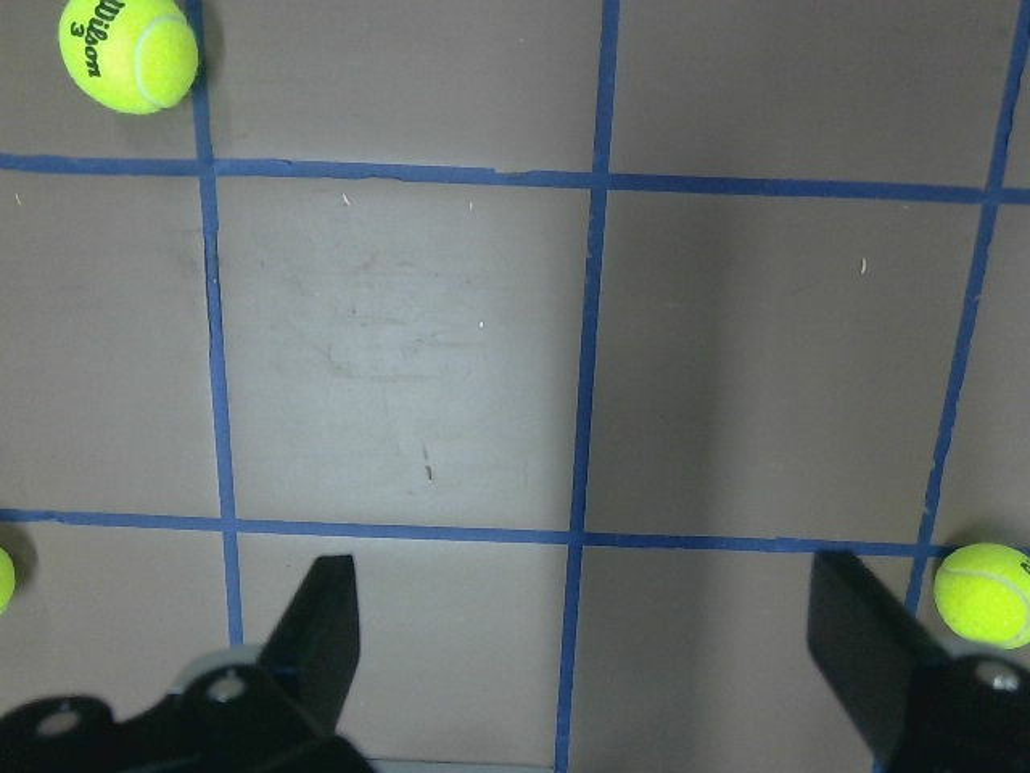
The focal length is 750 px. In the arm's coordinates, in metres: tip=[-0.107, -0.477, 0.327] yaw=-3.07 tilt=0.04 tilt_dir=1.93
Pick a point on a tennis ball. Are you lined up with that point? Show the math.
Tennis ball: at (131, 55)
Spot straight below the gripper: (552, 321)
Offset right in the image ≈ -0.212 m
Offset up in the image ≈ 0.150 m
Image right, in the arm's axes = (cos(yaw), sin(yaw)) = (cos(-3.07), sin(-3.07)) = (-0.997, -0.072)
Image up, in the arm's axes = (-sin(yaw), cos(yaw)) = (0.072, -0.997)
Move = offset right × image right + offset up × image up = -0.212 × (-0.997, -0.072) + 0.150 × (0.072, -0.997) = (0.222, -0.134) m
Goal = tip + move = (-0.107, -0.477) + (0.222, -0.134) = (0.115, -0.611) m
Distance to move = √(0.222² + (-0.134)²) = 0.259 m
Lined up (within 0.02 m)? 0.259 ≥ 0.02, so no
